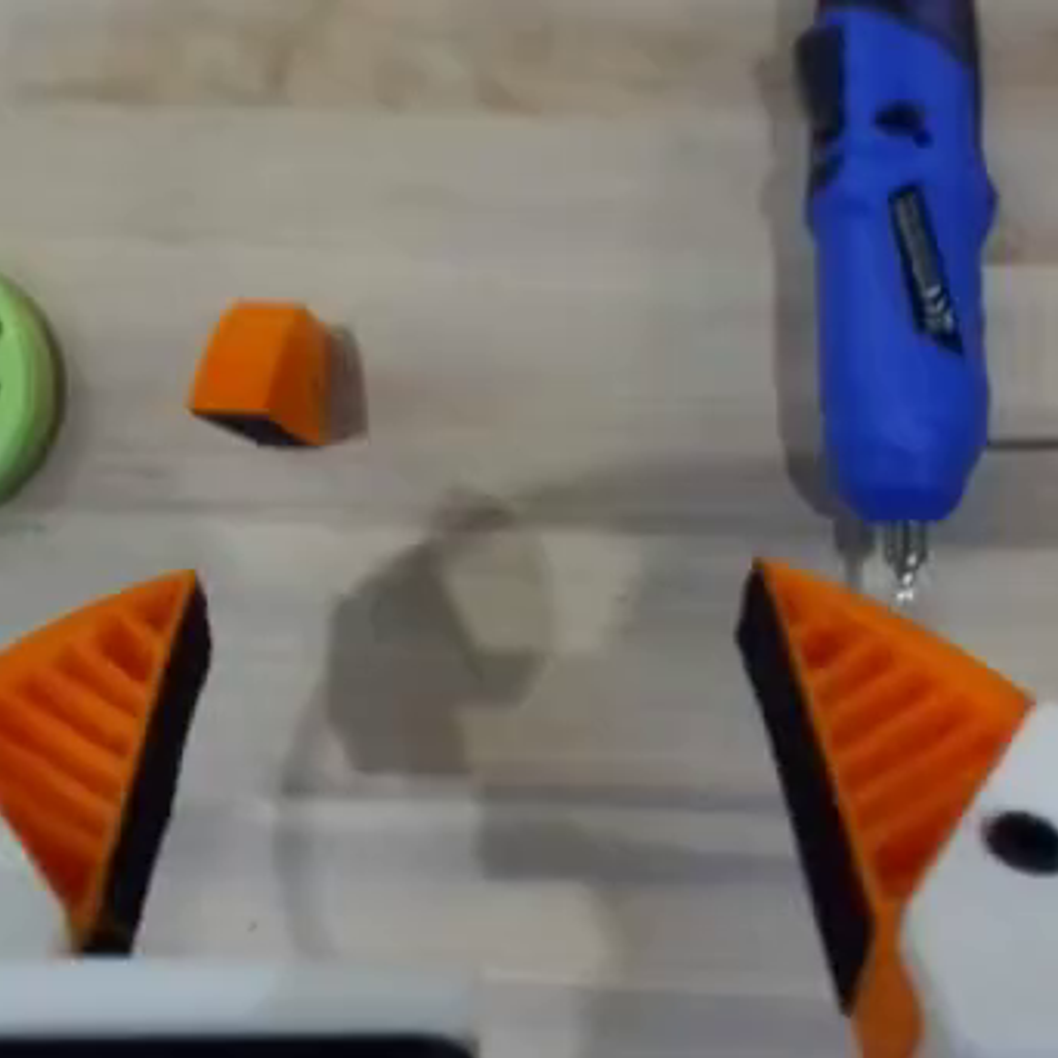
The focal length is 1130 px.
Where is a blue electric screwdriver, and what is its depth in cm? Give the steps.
Location: (898, 184)
Endpoints: (820, 304), (977, 294)
Span in pixels = √((977 − 820)² + (304 − 294)²) = 157 px
Real span ≈ 4.3 cm
Depth = focal length × real span ÷ span in pixels = 1130 × 4.3 ÷ 157 = 30.9 cm
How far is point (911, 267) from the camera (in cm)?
32.0
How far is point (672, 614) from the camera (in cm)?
36.2
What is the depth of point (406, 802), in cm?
36.4
